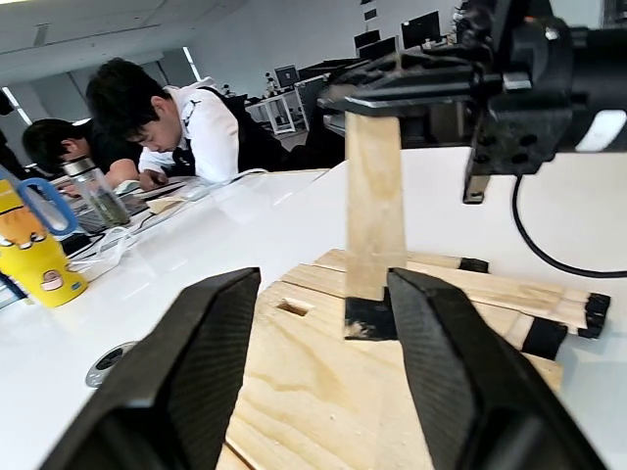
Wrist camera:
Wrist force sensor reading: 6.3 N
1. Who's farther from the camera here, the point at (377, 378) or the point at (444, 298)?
Probably the point at (377, 378).
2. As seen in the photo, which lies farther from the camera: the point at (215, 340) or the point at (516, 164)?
The point at (516, 164) sits farther back.
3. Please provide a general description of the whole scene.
Wooden parts, some with black ends, are on a white table, and a black robotic mechanism at the upper right appears to hold one of them. Two dark-haired people are bent over the table on the left, near a yellow cup with a blue handle and a clear bottle. Desks and monitors are visible in the background of the room.
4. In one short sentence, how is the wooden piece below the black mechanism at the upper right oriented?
The wooden piece is upright.
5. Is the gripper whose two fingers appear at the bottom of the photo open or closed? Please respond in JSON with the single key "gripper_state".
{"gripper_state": "open"}
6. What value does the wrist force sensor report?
6.3 N
